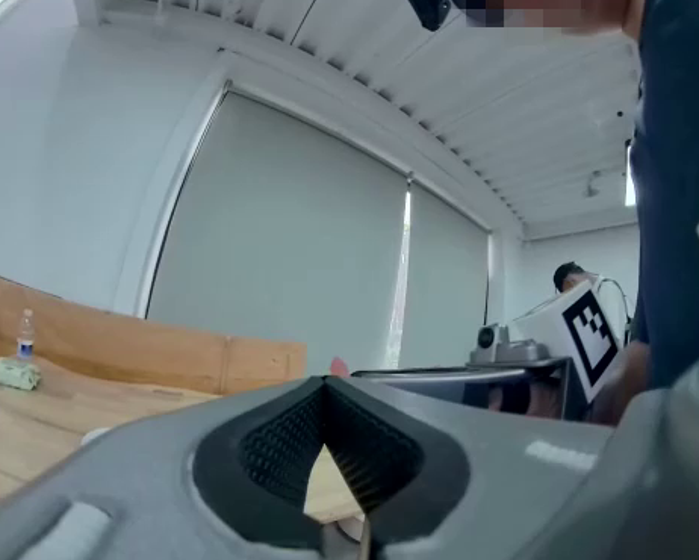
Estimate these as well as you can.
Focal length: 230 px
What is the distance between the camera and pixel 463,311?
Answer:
I'd say 2.479 meters.
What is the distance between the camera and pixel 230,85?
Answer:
I'd say 1.201 meters.
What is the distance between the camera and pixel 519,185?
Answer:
I'd say 2.420 meters.
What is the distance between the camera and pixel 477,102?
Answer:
I'd say 1.529 meters.
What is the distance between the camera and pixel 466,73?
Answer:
I'd say 1.297 meters.
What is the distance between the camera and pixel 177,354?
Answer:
I'd say 0.827 meters.
